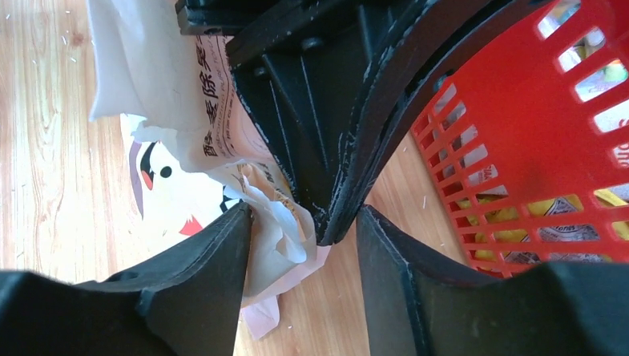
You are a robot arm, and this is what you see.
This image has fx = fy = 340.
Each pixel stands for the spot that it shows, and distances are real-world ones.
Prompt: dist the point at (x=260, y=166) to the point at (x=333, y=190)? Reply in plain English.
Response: The straight-line distance between the point at (x=260, y=166) and the point at (x=333, y=190) is 3.4 cm.

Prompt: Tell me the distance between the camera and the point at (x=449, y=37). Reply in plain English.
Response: The point at (x=449, y=37) sits 8.3 cm from the camera.

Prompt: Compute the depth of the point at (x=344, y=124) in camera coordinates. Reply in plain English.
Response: Measured from the camera, the point at (x=344, y=124) is 11.1 cm away.

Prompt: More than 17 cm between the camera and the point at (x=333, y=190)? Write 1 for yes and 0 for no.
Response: 0

